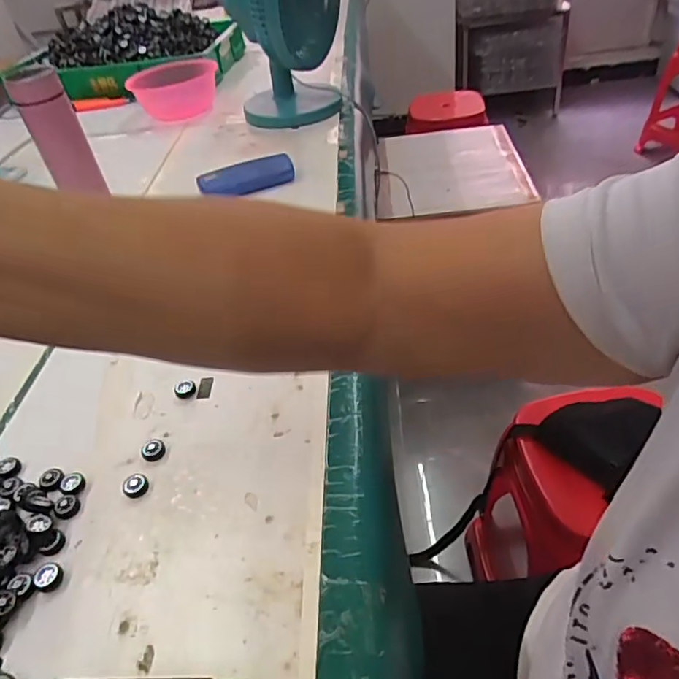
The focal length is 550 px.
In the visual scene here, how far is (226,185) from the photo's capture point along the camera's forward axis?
0.837m

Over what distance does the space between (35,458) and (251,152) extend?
0.693 m

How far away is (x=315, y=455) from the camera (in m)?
0.469

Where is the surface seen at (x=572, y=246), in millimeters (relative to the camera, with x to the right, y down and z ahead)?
(101, -40, 240)

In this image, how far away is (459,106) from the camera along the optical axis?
2.269 m

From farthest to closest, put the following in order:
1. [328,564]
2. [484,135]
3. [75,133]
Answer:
[484,135] > [75,133] > [328,564]

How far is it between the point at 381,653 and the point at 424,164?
141.7 centimetres

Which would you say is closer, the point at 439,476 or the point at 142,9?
the point at 439,476

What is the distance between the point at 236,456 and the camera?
1.577 ft

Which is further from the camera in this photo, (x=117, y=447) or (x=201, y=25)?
(x=201, y=25)

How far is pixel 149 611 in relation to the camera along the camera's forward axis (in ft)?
1.266

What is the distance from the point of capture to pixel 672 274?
0.688 ft

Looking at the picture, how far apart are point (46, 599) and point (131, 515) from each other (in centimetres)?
7.8

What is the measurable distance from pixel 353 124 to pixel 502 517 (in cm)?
90.0

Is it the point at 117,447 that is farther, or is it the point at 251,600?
the point at 117,447

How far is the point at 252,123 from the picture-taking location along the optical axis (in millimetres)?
1082

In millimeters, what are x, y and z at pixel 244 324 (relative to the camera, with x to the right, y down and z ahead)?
(-44, -7, 254)

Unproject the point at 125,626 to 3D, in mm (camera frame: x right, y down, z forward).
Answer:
(-147, 197, 380)

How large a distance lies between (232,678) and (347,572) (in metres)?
0.098

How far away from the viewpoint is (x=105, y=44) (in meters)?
1.308

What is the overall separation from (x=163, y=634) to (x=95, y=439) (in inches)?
8.01

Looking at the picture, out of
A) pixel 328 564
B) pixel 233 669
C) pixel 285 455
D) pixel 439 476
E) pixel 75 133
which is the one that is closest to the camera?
pixel 233 669

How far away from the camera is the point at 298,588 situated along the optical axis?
387 mm
